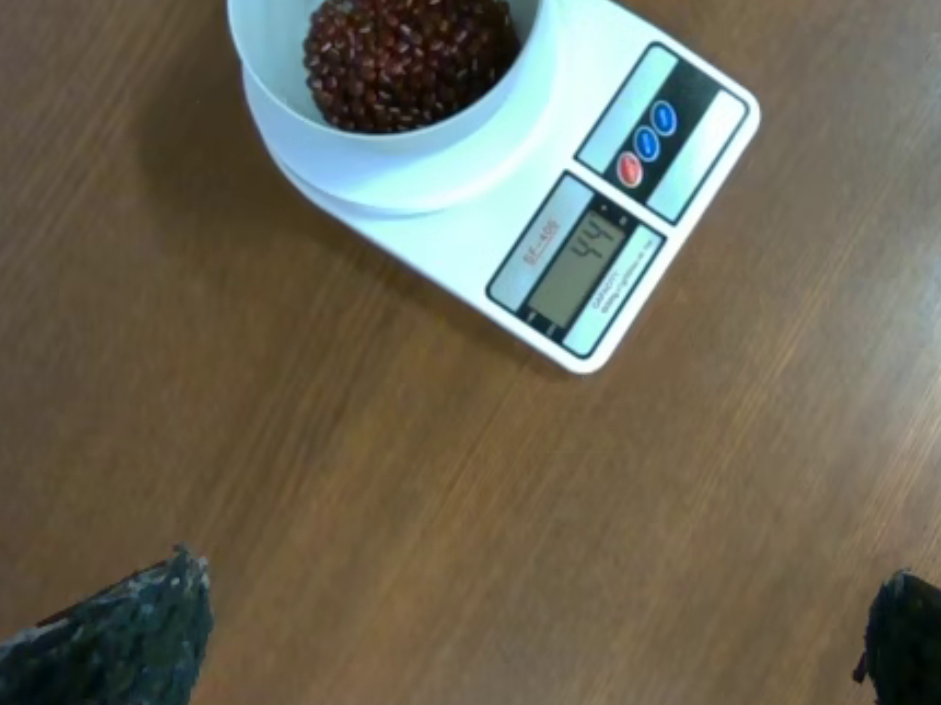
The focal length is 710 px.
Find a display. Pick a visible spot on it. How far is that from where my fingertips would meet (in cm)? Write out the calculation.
Where the fingertips would meet: at (543, 609), depth ≈ 9.5 cm
Display: at (596, 239), depth ≈ 32.0 cm
Ahead = object depth - fingertip depth = 32.0 - 9.5 = 22.5 cm
Right of the fingertips ≈ 2.1 cm
Down from the fingertips ≈ -8.7 cm
Total distance = sqrt(ahead^2 + right^2 + down^2) = sqrt(22.5^2 + 2.1^2 + (-8.7)^2) = 24.2 cm
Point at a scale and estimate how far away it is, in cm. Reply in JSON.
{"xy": [541, 215], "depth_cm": 31.9}
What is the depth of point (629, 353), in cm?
33.2
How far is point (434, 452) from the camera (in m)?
0.33
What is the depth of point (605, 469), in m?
0.33
